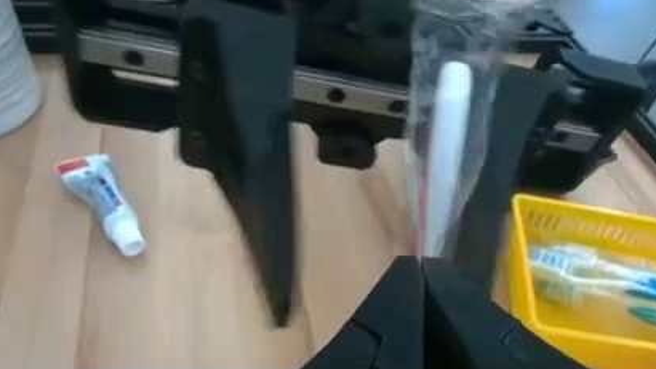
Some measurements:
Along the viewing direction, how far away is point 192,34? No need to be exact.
I'd say 0.14 metres.
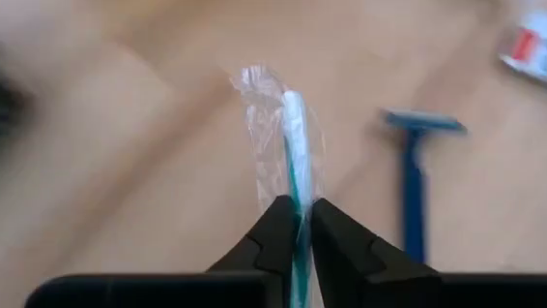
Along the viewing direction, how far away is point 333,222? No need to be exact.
I'd say 0.08 metres.
